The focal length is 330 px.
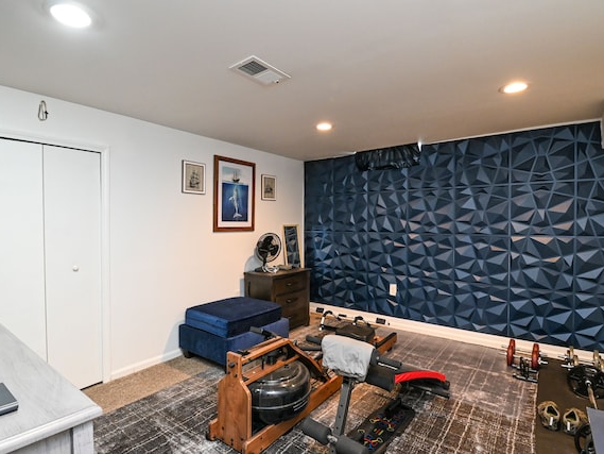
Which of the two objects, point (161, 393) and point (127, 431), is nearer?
point (127, 431)

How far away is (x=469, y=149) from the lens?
3.80 m

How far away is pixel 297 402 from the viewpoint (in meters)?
2.02

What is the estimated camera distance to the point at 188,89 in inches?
93.5

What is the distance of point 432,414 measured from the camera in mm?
2375

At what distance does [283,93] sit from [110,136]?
1.63m

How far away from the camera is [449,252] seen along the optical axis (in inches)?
156

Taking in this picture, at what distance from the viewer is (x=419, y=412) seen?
2.41m

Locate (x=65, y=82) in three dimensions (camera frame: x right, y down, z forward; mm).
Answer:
(-1626, -991, 2247)

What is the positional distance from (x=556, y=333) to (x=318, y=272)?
2965mm

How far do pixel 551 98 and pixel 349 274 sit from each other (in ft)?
10.1

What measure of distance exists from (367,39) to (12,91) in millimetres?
2494

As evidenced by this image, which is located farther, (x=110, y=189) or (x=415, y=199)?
(x=415, y=199)

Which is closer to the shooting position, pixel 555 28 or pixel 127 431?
pixel 555 28

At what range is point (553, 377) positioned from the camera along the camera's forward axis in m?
2.87

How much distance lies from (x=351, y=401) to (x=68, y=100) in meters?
3.25

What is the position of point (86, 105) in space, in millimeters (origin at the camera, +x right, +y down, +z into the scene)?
(-1785, -1001, 2709)

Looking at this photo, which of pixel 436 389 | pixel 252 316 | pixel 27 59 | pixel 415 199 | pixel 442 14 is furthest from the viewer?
pixel 415 199

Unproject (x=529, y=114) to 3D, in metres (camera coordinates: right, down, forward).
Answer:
(2.04, -1.01, 2.95)

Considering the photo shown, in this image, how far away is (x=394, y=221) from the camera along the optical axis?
438 centimetres

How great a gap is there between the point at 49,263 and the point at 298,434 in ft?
7.51

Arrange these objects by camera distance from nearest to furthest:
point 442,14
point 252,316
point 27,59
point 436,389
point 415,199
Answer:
1. point 442,14
2. point 27,59
3. point 436,389
4. point 252,316
5. point 415,199

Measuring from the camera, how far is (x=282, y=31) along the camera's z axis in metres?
1.65
